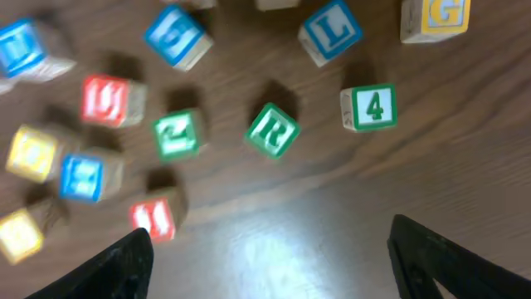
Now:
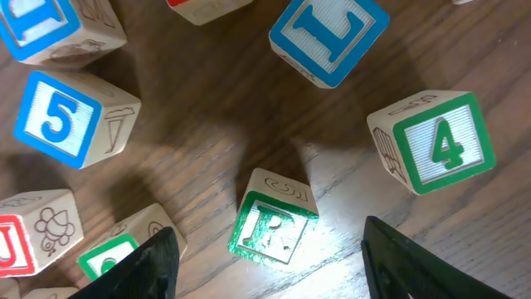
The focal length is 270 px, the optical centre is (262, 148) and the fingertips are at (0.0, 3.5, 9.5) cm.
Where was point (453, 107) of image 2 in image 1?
[383, 88]
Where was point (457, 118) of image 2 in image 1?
[384, 94]
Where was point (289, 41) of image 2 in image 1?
[312, 30]
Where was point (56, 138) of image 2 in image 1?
[165, 46]
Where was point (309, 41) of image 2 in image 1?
[321, 33]
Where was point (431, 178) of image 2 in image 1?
[364, 123]
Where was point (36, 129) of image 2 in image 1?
[157, 38]
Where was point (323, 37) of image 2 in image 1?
[329, 33]
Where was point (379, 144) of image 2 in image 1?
[343, 106]
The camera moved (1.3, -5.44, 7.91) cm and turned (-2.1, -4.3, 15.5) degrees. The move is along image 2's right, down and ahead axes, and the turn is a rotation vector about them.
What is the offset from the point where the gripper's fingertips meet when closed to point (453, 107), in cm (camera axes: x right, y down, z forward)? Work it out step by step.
Match in image 1: (383, 88)
Lens distortion: small
Without the rotation = (383, 88) rotated by (2.1, 4.3, -15.5) degrees = (386, 41)
Disparity in x = 386 − 453 = -67 px
Pixels from centre = 386 − 262 = 124 px
Depth = (focal length × move right − pixels from centre × move ahead) / disparity = (270 × 1.3 − 124 × 7.91) / (-67) = (351 − 980.84) / (-67) = -629.84 / (-67) = 9.4 cm
Right of the camera = (x − centre x) × depth / focal length = (453 − 262) × 9.4 / 270 = 6.6 cm
Down from the camera = (y − centre y) × depth / focal length = (107 − 148) × 9.4 / 270 = -1.4 cm
From the fingertips = (right, down, depth) − fingertips = (6.6, -1.4, 9.4) − (0.0, 3.5, 9.5) = (6.6, -4.9, -0.1) cm
Is that point where the fingertips would close? no
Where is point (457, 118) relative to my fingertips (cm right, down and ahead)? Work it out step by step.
Match in image 1: (384, 94)
Lens distortion: small
Without the rotation = (384, 94) rotated by (2.1, 4.3, -15.5) degrees = (389, 47)
Disparity in y = 47 − 118 = -71 px
Pixels from centre = 47 − 148 = -101 px
Depth = (focal length × move down − pixels from centre × move ahead) / disparity = (270 × (-5.44) − (-101) × 7.91) / (-71) = (-1468.8 − (-798.91)) / (-71) = -669.89 / (-71) = 9.4 cm
Right of the camera = (x − centre x) × depth / focal length = (457 − 262) × 9.4 / 270 = 6.8 cm
Down from the camera = (y − centre y) × depth / focal length = (118 − 148) × 9.4 / 270 = -1.0 cm
From the fingertips = (right, down, depth) − fingertips = (6.8, -1.0, 9.4) − (0.0, 3.5, 9.5) = (6.8, -4.5, -0.1) cm
Is that point where the fingertips would close? no
